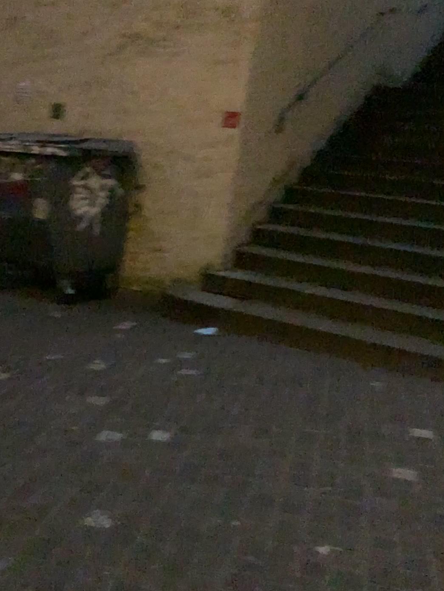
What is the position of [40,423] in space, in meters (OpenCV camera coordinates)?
(-0.86, 0.61, 3.22)

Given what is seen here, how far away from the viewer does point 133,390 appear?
12.2ft

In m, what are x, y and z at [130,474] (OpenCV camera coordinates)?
(-0.38, 0.75, 2.84)

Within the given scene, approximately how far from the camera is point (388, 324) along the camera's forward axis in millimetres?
4723

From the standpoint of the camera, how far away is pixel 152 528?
2.47m

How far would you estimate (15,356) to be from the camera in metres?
4.06

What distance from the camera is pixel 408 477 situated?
2986 mm

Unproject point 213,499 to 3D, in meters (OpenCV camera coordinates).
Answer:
(-0.04, 0.81, 2.70)

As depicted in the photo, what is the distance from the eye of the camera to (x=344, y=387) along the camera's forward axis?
3985 mm

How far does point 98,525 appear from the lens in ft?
8.09

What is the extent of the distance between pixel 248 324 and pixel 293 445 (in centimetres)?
171

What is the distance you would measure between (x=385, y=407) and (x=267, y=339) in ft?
3.82

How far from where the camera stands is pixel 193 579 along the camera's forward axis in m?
2.22

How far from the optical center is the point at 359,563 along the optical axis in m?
2.37
